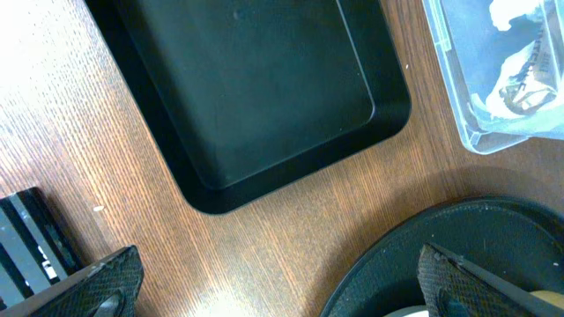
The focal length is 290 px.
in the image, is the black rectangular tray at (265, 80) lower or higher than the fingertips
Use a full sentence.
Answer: The black rectangular tray at (265, 80) is higher in the image.
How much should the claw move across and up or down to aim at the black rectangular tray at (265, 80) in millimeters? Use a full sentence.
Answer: To center the black rectangular tray on the tool axis, the gripper moves 15 mm to the left and 26 mm up.
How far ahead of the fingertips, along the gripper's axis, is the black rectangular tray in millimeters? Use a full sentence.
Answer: Projected onto the approach axis, the distance from the fingertips to the black rectangular tray comes to 174 mm.
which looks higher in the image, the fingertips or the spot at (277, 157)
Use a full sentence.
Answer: In the image, the spot at (277, 157) appears higher than the fingertips.
